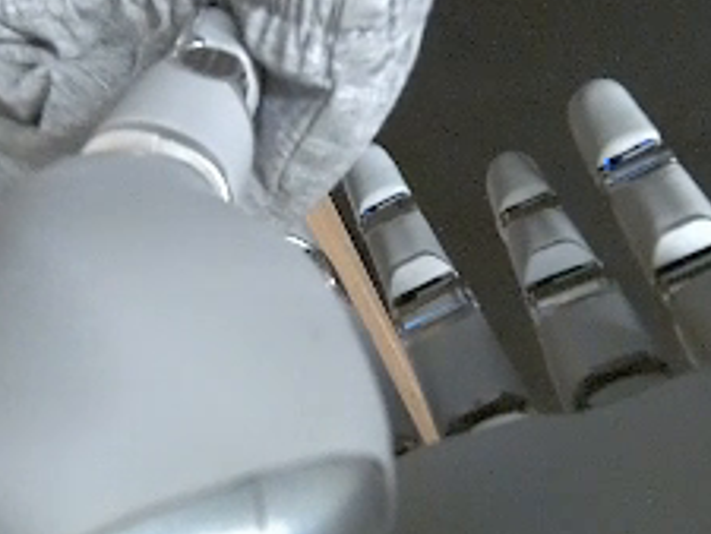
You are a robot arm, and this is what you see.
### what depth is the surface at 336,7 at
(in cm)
~12.0 cm

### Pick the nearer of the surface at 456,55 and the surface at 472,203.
the surface at 456,55

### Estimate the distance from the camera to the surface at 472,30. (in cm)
~39.3 cm

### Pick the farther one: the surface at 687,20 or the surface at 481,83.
the surface at 481,83

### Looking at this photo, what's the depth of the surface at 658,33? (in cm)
~37.4 cm

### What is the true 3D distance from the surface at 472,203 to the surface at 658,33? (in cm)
~16.5 cm

